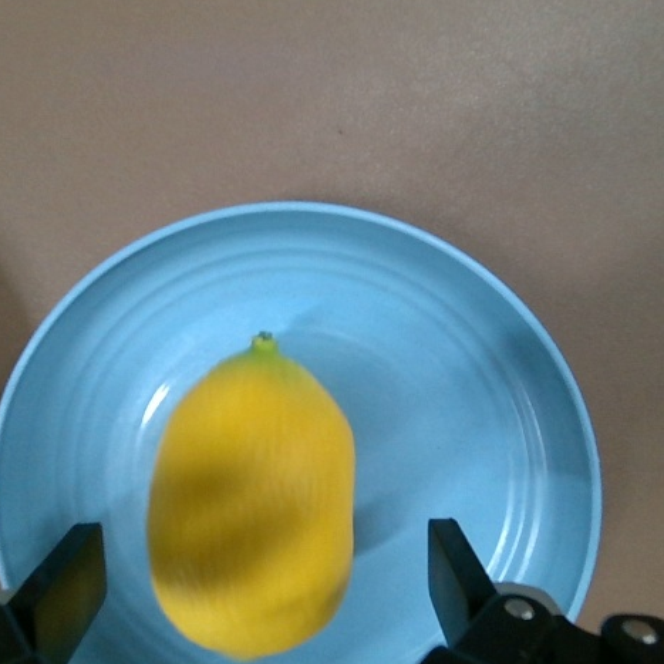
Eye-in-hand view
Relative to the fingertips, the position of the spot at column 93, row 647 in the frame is lower.
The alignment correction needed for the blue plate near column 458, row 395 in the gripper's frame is 6 cm to the right and 4 cm up.
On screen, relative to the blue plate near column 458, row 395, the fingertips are lower.
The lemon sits 3 cm from the gripper's fingertips.
